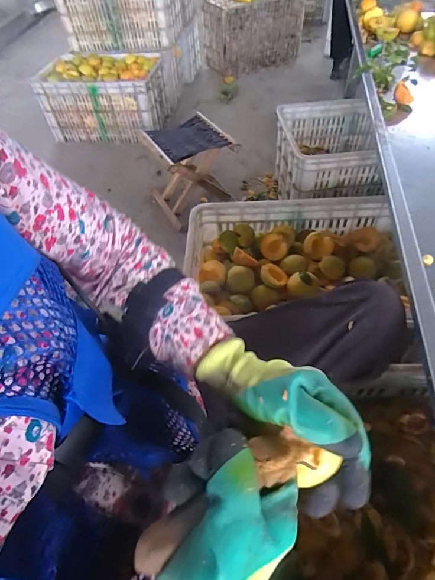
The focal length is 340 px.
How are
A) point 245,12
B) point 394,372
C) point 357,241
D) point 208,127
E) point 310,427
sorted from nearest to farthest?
point 310,427, point 394,372, point 357,241, point 208,127, point 245,12

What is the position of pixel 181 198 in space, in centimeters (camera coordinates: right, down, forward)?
(-16.0, -40.6, 152.0)

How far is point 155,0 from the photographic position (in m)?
1.415

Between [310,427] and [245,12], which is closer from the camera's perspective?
[310,427]

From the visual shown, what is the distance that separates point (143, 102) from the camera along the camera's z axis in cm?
143.2

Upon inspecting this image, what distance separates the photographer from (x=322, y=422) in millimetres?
250

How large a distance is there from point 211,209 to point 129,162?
0.984 metres

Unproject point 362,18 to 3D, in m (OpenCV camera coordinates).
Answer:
(0.494, -0.928, 1.176)

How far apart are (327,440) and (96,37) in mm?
1867

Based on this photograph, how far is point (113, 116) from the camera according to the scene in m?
1.485

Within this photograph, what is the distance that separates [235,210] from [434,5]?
129.1cm

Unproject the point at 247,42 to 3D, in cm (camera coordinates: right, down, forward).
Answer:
(16.3, -132.9, 184.6)

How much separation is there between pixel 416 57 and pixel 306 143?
0.386 metres

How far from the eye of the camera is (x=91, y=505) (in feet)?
0.840

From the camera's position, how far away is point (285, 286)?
2.430ft

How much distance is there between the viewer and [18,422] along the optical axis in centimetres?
20.5

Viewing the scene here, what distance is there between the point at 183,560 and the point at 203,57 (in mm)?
2332

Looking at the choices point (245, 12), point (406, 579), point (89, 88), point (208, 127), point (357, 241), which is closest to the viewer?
point (406, 579)

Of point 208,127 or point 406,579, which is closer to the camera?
point 406,579

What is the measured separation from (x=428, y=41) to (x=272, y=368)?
1.267 metres

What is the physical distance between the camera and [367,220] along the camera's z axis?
865 mm

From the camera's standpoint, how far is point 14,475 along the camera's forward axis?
0.201 m
